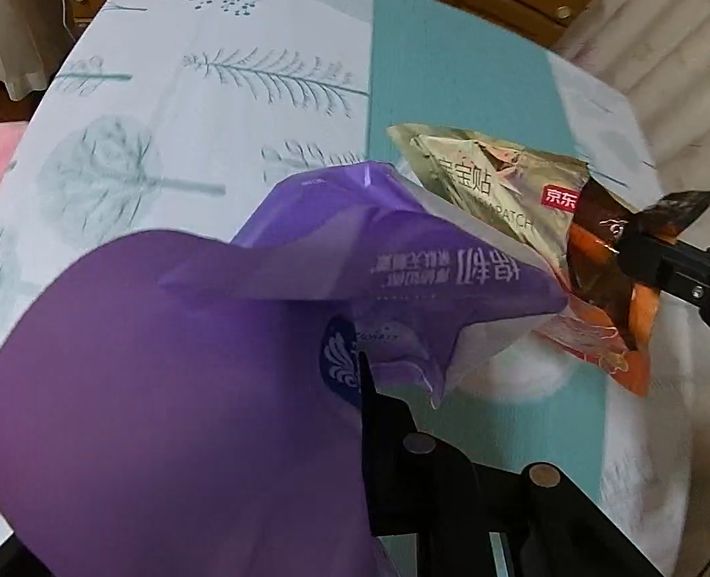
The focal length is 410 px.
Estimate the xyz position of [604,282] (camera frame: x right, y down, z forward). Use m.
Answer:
(0.104, -0.001, 0.148)

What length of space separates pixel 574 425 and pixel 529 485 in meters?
0.24

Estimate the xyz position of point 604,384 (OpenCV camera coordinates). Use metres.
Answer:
(0.200, 0.079, 0.280)

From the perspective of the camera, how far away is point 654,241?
13.1 centimetres

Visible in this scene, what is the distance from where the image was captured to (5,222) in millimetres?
188

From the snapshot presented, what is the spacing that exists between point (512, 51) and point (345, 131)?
264 millimetres

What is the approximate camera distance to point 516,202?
14.4cm

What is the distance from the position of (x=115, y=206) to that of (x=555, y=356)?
1.020 feet

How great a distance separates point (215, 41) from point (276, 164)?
0.433 ft

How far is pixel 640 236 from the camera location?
0.14m

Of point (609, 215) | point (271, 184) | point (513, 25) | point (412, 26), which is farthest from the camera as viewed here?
point (513, 25)

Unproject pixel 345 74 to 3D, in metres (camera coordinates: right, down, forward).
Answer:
(-0.004, -0.168, 0.295)

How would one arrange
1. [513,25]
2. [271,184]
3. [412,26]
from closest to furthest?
[271,184]
[412,26]
[513,25]

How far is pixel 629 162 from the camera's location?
391 millimetres

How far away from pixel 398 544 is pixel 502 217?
0.610 ft

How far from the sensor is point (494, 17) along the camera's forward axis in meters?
0.72

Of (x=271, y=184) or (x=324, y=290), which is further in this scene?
(x=271, y=184)

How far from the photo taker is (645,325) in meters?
0.15

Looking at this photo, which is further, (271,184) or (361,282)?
(271,184)

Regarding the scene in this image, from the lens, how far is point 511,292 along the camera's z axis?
9.9cm

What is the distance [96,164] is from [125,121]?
0.04m

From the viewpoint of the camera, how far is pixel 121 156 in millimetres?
224

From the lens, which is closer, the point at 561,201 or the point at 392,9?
the point at 561,201
